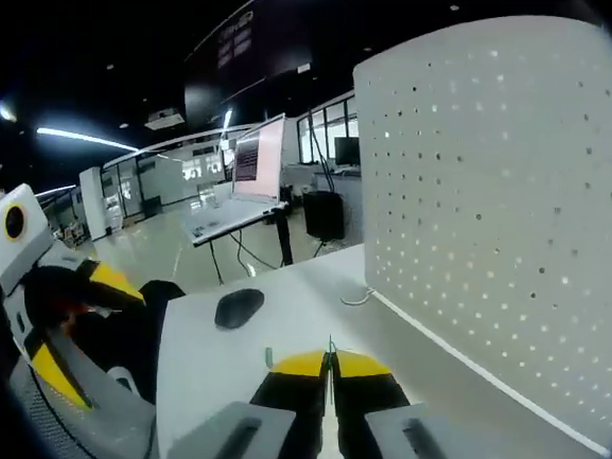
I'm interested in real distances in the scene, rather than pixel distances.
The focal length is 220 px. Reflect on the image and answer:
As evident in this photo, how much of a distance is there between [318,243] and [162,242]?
305.1 cm

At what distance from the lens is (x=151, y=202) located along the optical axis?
15.408 ft

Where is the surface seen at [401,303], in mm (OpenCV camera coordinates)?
(141, 110, 299)

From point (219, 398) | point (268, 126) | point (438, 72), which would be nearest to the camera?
point (438, 72)

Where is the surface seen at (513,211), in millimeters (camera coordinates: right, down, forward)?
(171, -19, 126)

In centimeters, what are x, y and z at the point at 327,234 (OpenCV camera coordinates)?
(24.6, 6.1, 259.4)

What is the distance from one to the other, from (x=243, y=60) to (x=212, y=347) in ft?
2.12

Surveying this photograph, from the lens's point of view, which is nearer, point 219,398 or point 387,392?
point 387,392

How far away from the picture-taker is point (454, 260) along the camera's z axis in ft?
0.66

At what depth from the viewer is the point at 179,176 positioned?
486.8 centimetres

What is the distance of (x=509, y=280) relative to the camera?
5.38 inches

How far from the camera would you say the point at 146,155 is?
4.42m

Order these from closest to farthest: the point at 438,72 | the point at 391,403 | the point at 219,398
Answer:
1. the point at 391,403
2. the point at 438,72
3. the point at 219,398

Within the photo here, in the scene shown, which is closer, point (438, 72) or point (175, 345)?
point (438, 72)

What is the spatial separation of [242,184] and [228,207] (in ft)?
0.33

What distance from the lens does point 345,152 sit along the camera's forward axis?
8.745ft

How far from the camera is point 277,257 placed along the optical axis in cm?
244.2

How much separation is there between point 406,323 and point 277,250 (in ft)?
7.83

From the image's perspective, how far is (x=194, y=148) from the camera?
495.2 cm

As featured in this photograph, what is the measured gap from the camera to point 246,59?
44.9cm

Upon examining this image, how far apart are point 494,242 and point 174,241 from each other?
4.34m

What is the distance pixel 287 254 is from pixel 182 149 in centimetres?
549.5

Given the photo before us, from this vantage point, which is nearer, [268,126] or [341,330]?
[341,330]
